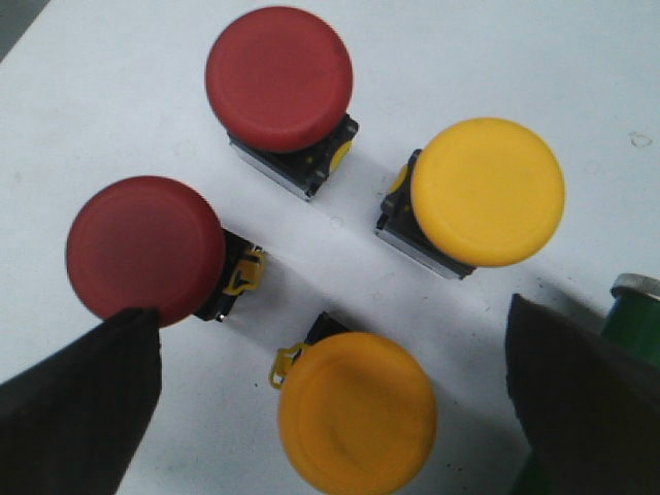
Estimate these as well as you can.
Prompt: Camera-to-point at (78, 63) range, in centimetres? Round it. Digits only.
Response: 21

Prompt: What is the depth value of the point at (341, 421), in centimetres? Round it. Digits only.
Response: 12

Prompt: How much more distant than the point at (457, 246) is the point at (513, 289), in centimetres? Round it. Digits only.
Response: 7

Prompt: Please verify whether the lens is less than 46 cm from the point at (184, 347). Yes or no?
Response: yes

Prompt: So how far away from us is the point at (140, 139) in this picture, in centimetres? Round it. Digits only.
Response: 20

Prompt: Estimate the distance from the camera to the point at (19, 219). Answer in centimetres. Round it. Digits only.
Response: 20

